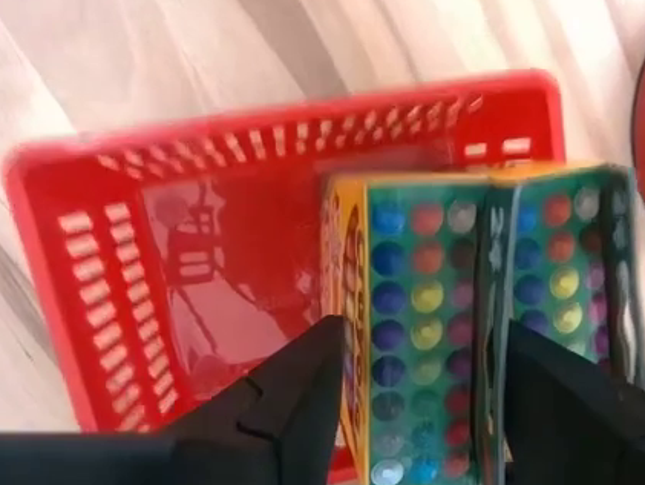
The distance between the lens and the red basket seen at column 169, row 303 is 191mm.
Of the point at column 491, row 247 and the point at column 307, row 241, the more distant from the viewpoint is the point at column 307, row 241.
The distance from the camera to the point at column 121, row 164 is 158mm.
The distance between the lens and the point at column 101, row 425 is 144mm.
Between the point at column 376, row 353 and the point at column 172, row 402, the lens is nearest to the point at column 376, row 353.
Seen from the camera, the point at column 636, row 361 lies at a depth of 98mm.
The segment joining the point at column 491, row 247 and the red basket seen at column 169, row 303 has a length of 134mm.
